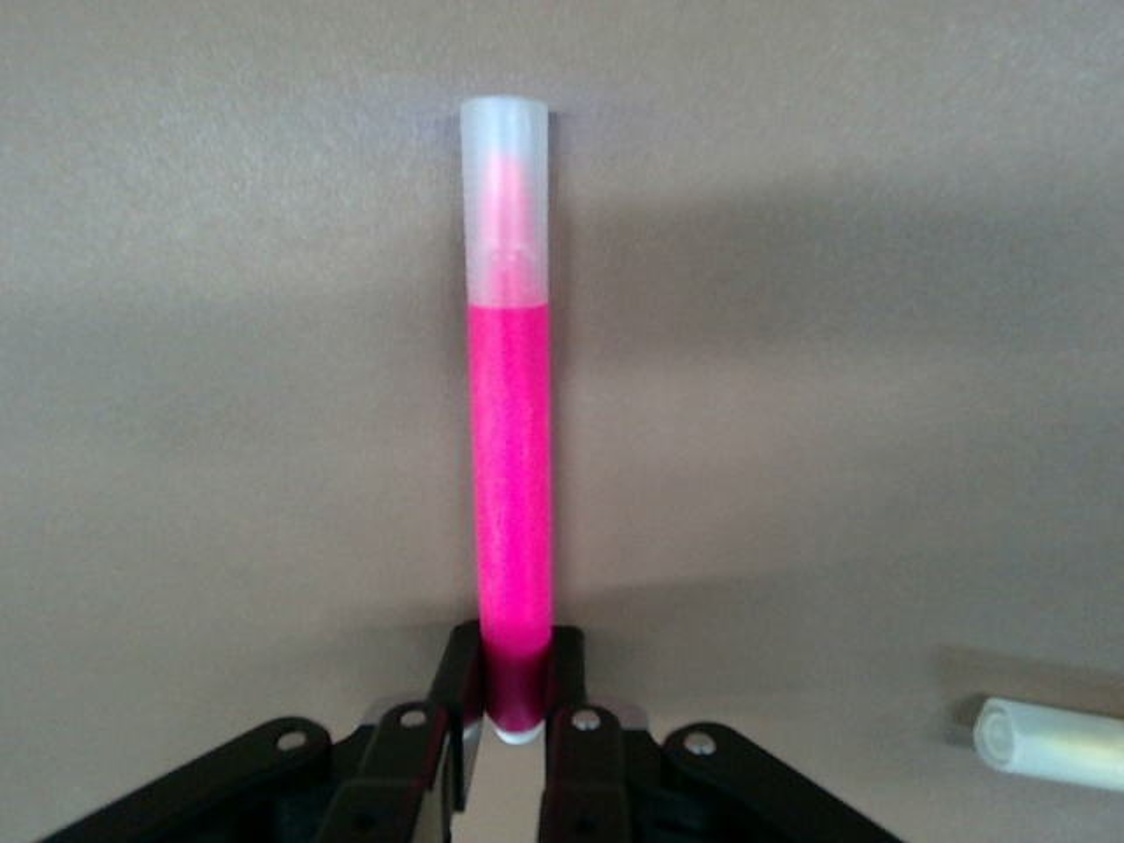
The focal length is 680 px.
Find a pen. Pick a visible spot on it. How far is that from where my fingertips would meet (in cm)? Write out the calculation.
Where the fingertips would meet: pixel (521, 671), depth ≈ 16.4 cm
Pen: pixel (513, 459), depth ≈ 12.7 cm
Forward = object depth - fingertip depth = 12.7 - 16.4 = -3.7 cm
Right of the fingertips ≈ 0.1 cm
Down from the fingertips ≈ -5.3 cm
Total distance = √(forward² + right² + down²) = √((-3.7)² + 0.1² + (-5.3)²) = 6.5 cm
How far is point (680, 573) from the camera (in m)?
0.150
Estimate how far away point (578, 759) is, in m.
0.106
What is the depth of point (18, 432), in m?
0.147
